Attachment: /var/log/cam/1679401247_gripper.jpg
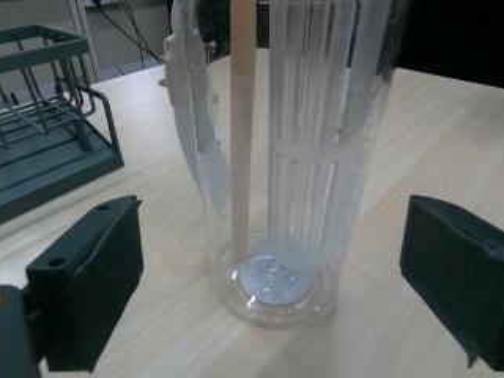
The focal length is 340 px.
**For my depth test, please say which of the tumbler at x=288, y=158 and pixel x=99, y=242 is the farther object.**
tumbler at x=288, y=158

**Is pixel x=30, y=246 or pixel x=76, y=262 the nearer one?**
pixel x=76, y=262

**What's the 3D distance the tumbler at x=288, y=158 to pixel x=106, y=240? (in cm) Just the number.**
6.5

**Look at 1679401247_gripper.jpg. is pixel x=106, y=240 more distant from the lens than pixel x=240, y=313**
Nope

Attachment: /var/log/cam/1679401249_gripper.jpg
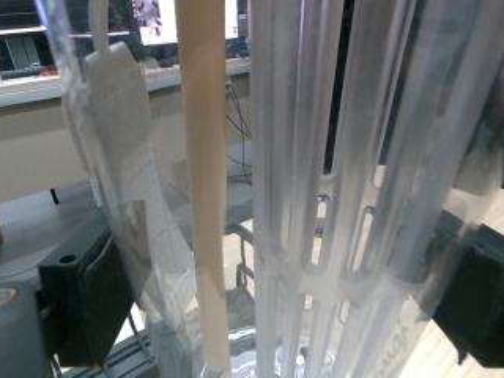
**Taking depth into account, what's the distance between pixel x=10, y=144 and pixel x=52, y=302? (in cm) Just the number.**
142.7

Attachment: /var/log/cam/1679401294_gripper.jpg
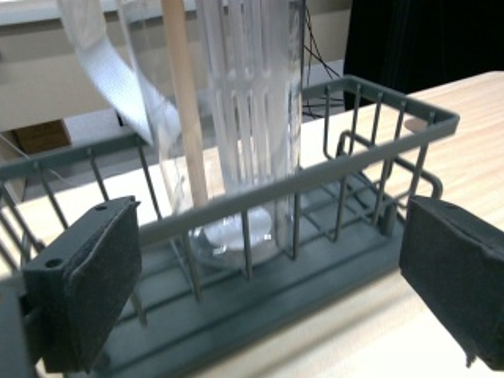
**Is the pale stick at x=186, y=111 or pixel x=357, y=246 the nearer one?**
pale stick at x=186, y=111

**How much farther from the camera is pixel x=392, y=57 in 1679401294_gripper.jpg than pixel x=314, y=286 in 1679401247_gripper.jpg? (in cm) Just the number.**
118.2

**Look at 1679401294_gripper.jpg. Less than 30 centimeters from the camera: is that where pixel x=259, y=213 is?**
Yep

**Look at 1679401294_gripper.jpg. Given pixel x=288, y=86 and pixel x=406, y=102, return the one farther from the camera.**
pixel x=406, y=102

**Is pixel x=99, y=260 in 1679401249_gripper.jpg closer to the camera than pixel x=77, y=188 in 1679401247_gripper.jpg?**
Yep

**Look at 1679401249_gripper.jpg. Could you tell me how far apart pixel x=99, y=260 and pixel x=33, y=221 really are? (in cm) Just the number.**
199.6

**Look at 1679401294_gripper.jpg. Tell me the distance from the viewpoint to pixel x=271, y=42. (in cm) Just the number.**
12.3

